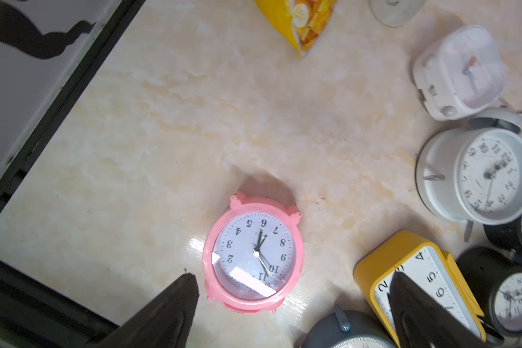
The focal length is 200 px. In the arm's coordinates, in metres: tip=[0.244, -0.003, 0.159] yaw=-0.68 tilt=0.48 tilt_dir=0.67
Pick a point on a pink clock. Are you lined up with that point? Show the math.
Pink clock: pixel (254, 244)
Where the gripper would land: (277, 224)
Error right in the picture ≈ -0.024 m
Error up in the picture ≈ -0.021 m
Picture right, in the arm's axes = (cos(yaw), sin(yaw)) = (cos(-0.68), sin(-0.68)) = (0.778, -0.629)
Picture up, in the arm's axes = (-sin(yaw), cos(yaw)) = (0.629, 0.778)
Move = error right · picture right + error up · picture up = -0.024 · (0.778, -0.629) + (-0.021) · (0.629, 0.778) = (-0.032, -0.001) m
New position = tip + move = (0.244, -0.003) + (-0.032, -0.001) = (0.212, -0.004) m
Length of the move = √((-0.032)² + (-0.001)²) = 0.032 m
Lined up (within 0.02 m)? 0.032 ≥ 0.02, so no
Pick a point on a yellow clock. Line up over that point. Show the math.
Yellow clock: pixel (408, 254)
Where the gripper would land: (277, 224)
Error right in the picture ≈ 0.145 m
Error up in the picture ≈ -0.035 m
Picture right, in the arm's axes = (cos(yaw), sin(yaw)) = (cos(-0.68), sin(-0.68)) = (0.778, -0.629)
Picture up, in the arm's axes = (-sin(yaw), cos(yaw)) = (0.629, 0.778)
Move = error right · picture right + error up · picture up = 0.145 · (0.778, -0.629) + (-0.035) · (0.629, 0.778) = (0.091, -0.118) m
New position = tip + move = (0.244, -0.003) + (0.091, -0.118) = (0.335, -0.121) m
Length of the move = √(0.091² + (-0.118)²) = 0.149 m
Lined up already (within 0.02 m)? 0.149 ≥ 0.02, so no
